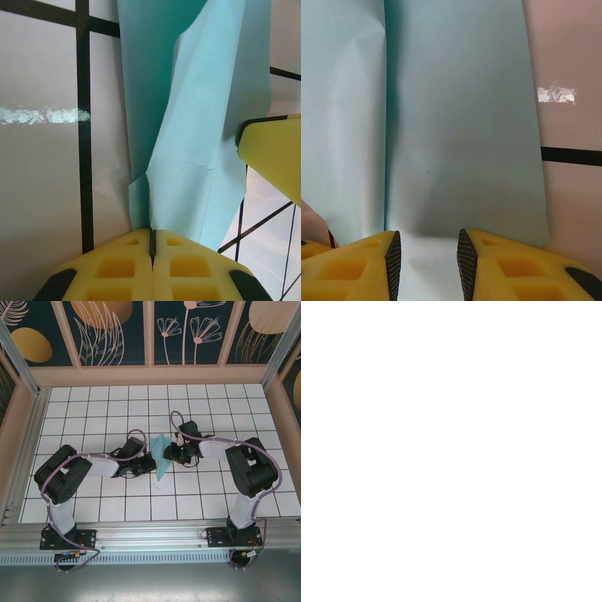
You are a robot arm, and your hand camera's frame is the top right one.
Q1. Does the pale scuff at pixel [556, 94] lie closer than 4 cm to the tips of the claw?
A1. no

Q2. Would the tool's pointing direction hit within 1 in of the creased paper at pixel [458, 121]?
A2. no

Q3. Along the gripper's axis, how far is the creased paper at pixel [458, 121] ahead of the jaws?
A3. 1.0 cm

